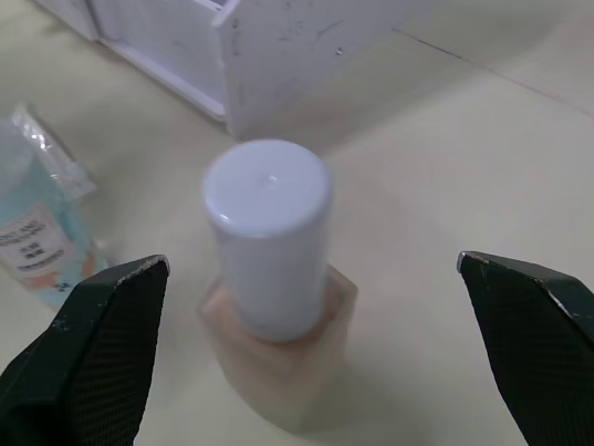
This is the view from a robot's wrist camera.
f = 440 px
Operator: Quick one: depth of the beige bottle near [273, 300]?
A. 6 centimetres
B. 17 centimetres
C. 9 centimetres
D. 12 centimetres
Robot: C. 9 centimetres
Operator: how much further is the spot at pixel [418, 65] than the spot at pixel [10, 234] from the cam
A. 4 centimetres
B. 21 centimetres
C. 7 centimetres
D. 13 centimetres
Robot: D. 13 centimetres
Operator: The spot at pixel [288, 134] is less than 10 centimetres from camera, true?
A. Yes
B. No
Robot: B. No
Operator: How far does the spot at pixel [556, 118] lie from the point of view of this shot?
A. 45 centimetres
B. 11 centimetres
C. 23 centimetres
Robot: C. 23 centimetres
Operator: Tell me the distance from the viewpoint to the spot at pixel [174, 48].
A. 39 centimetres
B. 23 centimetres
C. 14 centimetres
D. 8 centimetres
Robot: B. 23 centimetres
